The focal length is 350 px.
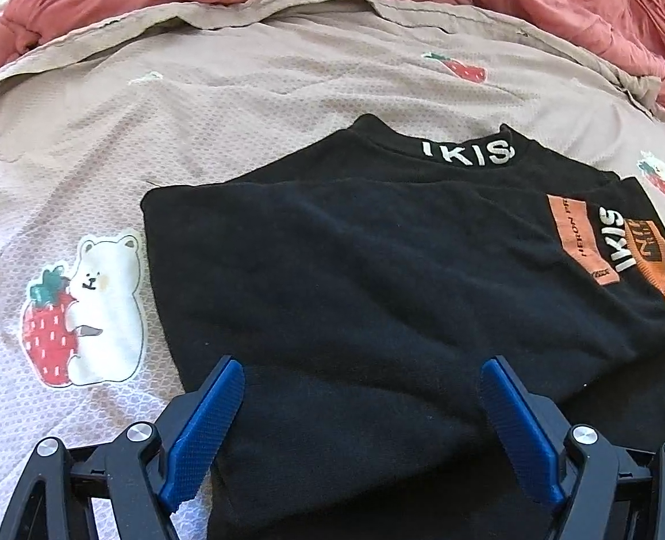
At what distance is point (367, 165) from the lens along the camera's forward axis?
0.199m

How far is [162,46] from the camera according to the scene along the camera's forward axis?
0.284 metres

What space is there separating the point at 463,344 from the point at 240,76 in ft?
0.863

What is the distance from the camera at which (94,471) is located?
2.36 inches

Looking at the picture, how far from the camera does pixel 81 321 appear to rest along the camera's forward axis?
14.5 centimetres

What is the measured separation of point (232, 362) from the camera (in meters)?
0.111

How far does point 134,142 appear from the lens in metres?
0.211

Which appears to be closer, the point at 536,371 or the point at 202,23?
the point at 536,371

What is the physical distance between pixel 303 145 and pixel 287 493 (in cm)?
20.0

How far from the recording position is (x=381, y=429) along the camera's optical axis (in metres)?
0.109

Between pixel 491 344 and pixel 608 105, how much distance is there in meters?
0.520

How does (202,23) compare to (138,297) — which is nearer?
(138,297)

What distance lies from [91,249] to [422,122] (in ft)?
0.803

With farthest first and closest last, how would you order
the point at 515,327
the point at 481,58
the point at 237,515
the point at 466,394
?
1. the point at 481,58
2. the point at 515,327
3. the point at 466,394
4. the point at 237,515

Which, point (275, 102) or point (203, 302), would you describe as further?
point (275, 102)

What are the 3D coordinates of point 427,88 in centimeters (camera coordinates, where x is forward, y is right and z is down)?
(28.0, 8.2, -16.3)

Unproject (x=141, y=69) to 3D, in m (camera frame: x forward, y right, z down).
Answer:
(0.258, -0.183, -0.186)

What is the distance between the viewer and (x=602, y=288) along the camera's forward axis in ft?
0.530

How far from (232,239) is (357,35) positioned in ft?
0.969

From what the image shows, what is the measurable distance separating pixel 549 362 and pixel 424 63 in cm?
29.9

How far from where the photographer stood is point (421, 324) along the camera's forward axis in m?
0.135

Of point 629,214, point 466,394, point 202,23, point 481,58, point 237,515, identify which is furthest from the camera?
point 481,58

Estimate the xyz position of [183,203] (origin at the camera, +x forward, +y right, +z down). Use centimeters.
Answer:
(15.9, -7.2, -3.2)
